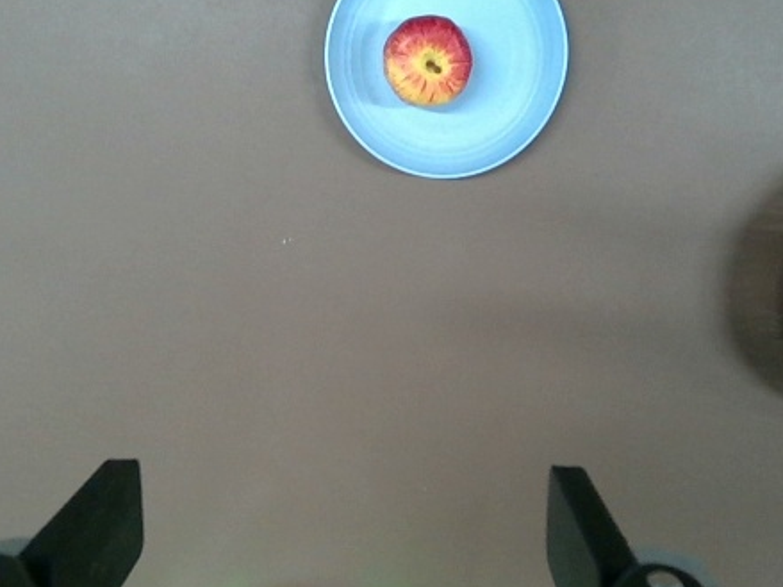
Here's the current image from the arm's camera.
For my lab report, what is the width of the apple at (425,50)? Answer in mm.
67 millimeters
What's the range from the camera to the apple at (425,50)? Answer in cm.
52.7 centimeters
